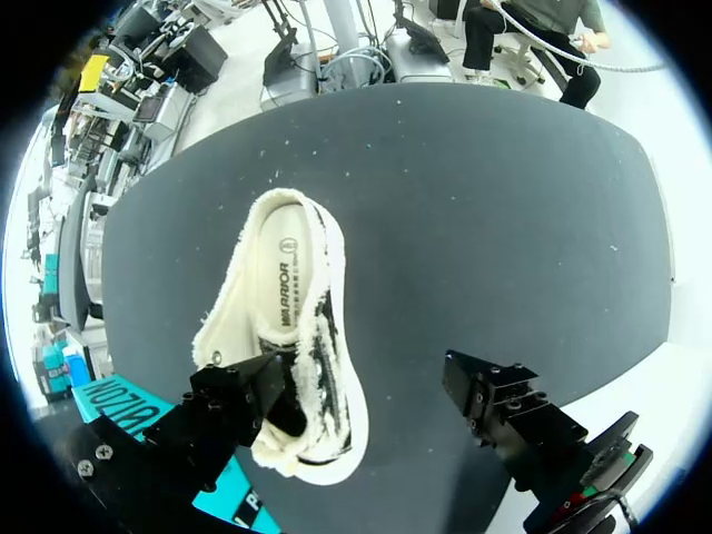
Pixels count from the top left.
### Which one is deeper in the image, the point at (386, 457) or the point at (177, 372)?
The point at (177, 372)

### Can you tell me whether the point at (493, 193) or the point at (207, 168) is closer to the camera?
The point at (493, 193)

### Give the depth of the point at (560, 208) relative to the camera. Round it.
7 inches

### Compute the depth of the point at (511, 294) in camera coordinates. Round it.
7 inches

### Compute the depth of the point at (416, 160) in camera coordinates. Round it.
8 inches

